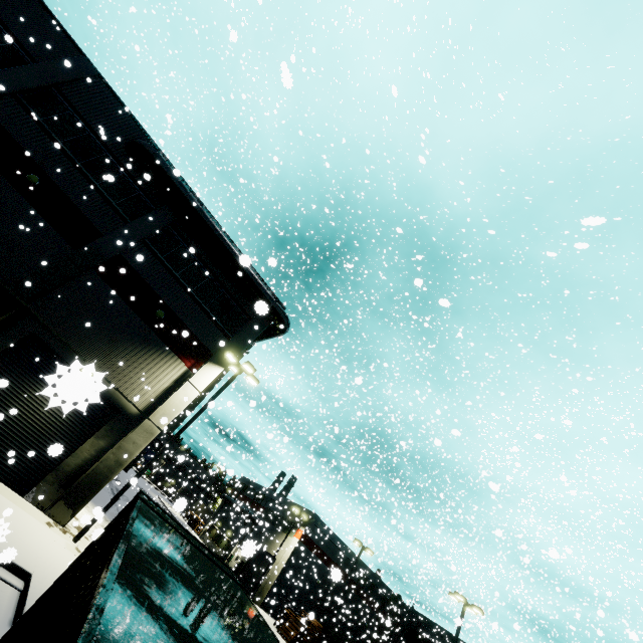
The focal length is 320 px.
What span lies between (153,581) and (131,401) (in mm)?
15820

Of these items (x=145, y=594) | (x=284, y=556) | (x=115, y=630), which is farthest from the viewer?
(x=284, y=556)

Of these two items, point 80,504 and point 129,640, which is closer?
point 129,640

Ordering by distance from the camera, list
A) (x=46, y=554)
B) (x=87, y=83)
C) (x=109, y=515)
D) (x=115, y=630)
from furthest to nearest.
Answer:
(x=109, y=515) → (x=87, y=83) → (x=46, y=554) → (x=115, y=630)

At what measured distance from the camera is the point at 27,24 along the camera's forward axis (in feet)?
51.0

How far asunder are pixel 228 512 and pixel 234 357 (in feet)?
156

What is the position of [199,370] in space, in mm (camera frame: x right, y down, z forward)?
(-6633, 2648, 17469)

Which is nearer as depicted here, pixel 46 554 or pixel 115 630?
pixel 115 630

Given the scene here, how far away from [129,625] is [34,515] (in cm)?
1605

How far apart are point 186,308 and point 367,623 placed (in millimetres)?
51016

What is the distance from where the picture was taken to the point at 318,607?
3991 centimetres

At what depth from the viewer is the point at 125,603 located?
137 centimetres

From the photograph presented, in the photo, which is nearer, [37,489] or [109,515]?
[37,489]

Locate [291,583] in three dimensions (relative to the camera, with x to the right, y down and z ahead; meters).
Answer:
(-3.53, 31.21, 38.34)

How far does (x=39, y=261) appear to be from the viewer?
14328 mm

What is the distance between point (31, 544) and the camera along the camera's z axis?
10172mm

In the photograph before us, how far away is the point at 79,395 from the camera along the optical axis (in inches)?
43.7

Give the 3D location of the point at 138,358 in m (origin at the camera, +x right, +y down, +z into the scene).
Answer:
(-9.12, 1.83, 16.00)

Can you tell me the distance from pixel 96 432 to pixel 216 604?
1541cm

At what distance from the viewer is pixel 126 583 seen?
61.5 inches

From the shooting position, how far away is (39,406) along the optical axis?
45.2 ft

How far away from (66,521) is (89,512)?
5570 millimetres

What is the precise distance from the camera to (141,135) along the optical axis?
17.9 m
